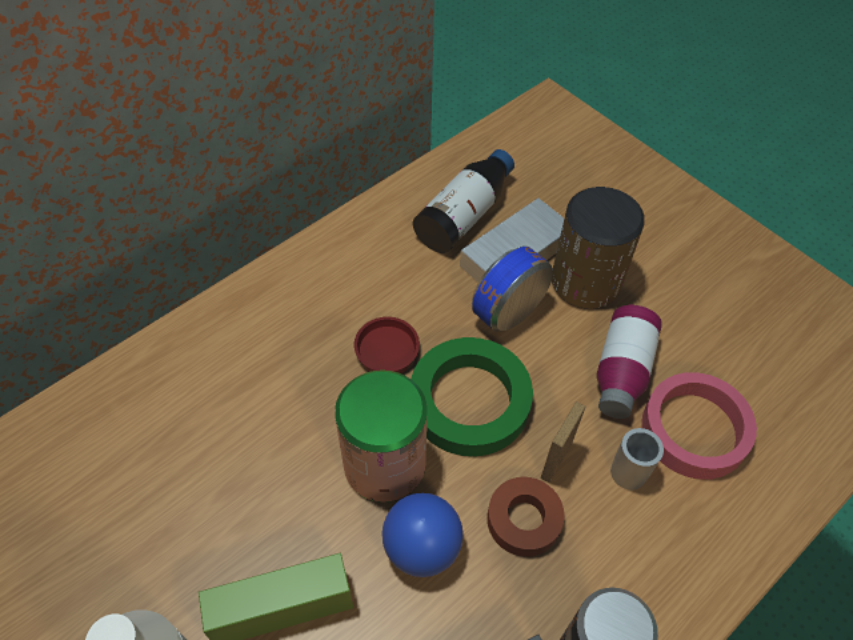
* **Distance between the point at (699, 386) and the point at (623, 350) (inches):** 3.3
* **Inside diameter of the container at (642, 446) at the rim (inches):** 1.1
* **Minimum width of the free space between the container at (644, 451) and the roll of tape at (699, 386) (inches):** 0.6
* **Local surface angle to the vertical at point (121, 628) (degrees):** 90
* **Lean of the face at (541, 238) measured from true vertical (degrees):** 89
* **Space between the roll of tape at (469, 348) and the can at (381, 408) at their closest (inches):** 0.3
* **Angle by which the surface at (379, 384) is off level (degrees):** 0
